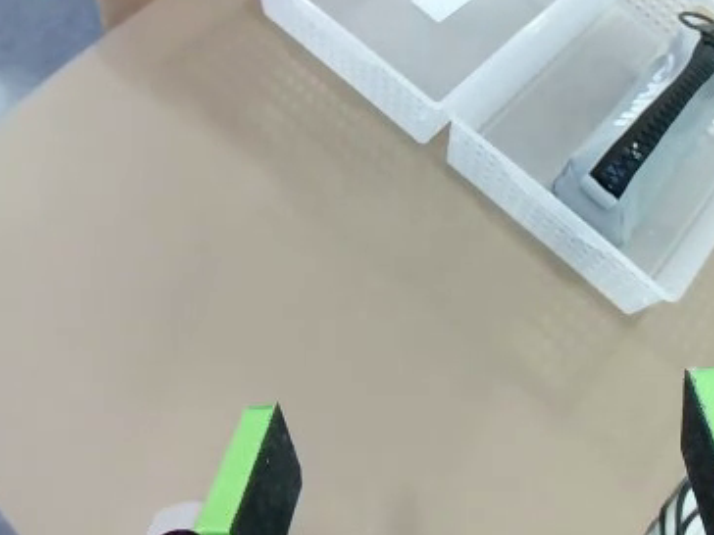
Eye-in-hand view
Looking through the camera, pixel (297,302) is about 20.4 inches away.
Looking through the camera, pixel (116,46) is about 23.0 inches away.
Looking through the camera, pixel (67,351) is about 19.4 inches away.
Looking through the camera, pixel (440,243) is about 21.3 inches away.
